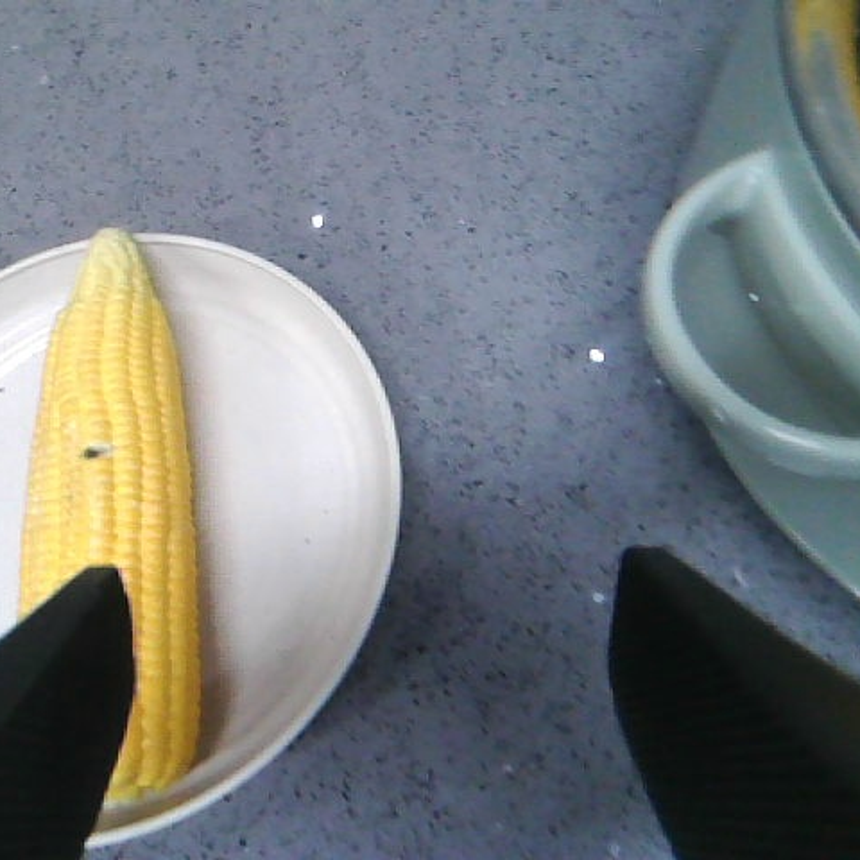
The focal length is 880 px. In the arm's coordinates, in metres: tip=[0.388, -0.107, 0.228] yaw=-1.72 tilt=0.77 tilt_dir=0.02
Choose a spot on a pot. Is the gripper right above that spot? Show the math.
Pot: at (807, 291)
Where the gripper would land: (442, 685)
Gap right in the image ≈ 0.081 m
Gap up in the image ≈ 0.066 m
Image right, in the arm's axes = (cos(yaw), sin(yaw)) = (cos(-1.72), sin(-1.72)) = (-0.149, -0.989)
Image up, in the arm's axes = (-sin(yaw), cos(yaw)) = (0.989, -0.149)
Move = gap right * image right + gap up * image up = 0.081 * (-0.149, -0.989) + 0.066 * (0.989, -0.149) = (0.053, -0.090) m
New position = tip + move = (0.388, -0.107) + (0.053, -0.090) = (0.441, -0.197) m
Distance to move = sqrt(0.053^2 + (-0.090)^2) = 0.104 m
Lined up (within 0.02 m)? 0.104 >= 0.02, so no
